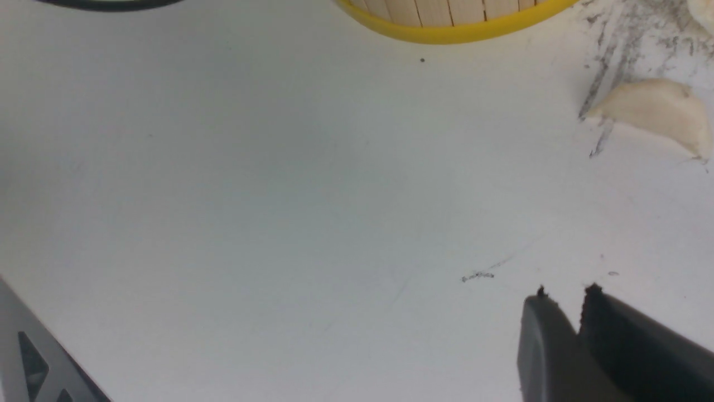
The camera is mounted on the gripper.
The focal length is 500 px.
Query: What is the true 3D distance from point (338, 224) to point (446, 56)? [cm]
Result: approx. 12.5 cm
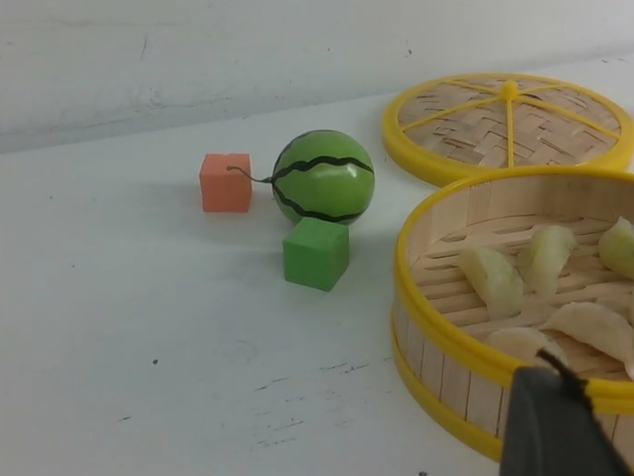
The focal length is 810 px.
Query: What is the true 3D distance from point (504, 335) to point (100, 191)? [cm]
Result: approx. 37.5 cm
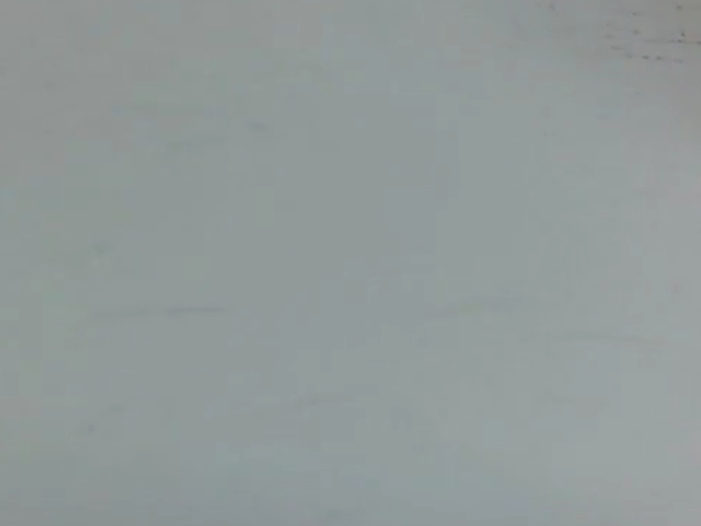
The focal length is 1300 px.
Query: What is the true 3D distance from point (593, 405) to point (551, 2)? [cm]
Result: approx. 16.0 cm
